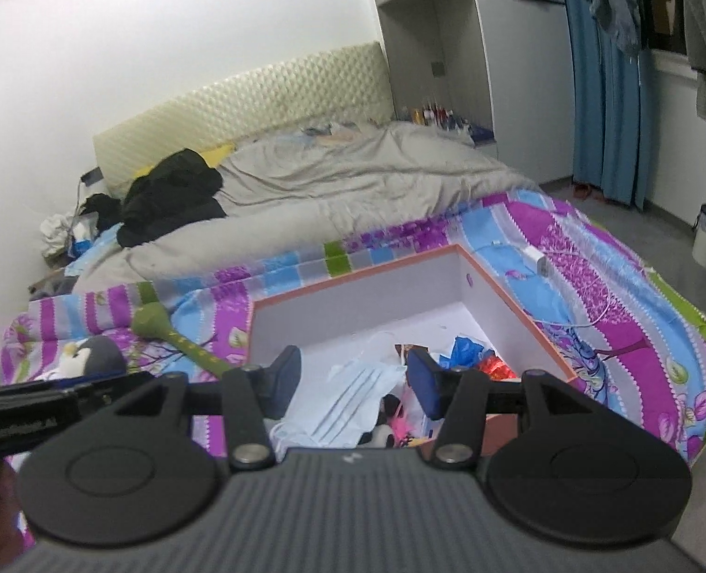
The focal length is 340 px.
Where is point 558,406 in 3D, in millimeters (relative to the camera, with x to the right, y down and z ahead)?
(52, 31, 74)

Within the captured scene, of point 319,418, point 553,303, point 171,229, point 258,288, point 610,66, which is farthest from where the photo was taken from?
point 610,66

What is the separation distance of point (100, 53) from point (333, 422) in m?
2.319

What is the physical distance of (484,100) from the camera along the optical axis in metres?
1.633

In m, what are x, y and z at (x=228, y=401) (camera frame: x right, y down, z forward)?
(-0.030, 0.028, 0.076)

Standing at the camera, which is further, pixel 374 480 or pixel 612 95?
pixel 612 95

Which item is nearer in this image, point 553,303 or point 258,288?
point 553,303

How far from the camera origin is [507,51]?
142.2cm

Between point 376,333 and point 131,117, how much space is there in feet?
6.490

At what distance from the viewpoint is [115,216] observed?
5.154 ft

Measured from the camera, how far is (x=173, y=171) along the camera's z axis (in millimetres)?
1041

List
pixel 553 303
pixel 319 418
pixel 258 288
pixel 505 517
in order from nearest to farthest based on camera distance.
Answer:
pixel 505 517 → pixel 319 418 → pixel 553 303 → pixel 258 288

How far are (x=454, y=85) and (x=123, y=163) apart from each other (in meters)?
2.069

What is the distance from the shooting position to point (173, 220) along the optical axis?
101.0 cm

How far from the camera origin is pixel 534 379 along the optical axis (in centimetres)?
8.3

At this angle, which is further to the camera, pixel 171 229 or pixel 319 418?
pixel 171 229

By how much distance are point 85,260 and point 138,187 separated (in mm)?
477

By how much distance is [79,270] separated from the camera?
1137 millimetres

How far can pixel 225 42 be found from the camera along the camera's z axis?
1.507 meters

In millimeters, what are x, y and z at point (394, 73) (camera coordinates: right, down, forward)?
(252, -1269, 1779)

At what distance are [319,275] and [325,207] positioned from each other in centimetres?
18.7

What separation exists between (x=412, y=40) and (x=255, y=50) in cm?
93.5

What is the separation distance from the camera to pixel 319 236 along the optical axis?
2.511 ft
